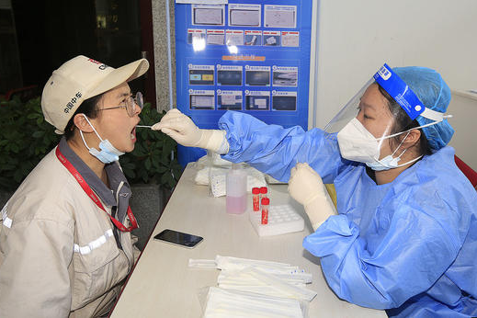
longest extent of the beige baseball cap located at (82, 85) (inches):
9.8
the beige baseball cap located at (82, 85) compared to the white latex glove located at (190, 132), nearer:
beige baseball cap
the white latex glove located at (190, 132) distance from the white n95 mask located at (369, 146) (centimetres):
46.4
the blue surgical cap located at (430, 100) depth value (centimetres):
113.2
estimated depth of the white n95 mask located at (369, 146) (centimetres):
118.8
